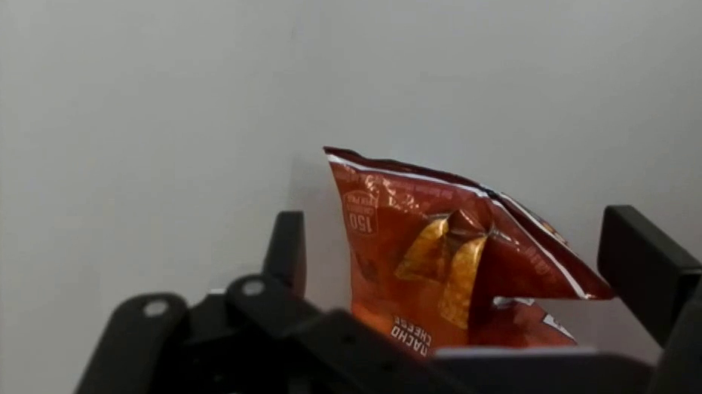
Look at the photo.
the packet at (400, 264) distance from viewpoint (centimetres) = 22.4
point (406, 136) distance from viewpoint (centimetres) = 26.1
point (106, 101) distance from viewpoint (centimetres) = 24.1
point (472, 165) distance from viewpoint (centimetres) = 26.9
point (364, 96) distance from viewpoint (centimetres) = 25.3
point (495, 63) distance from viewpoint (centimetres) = 25.5
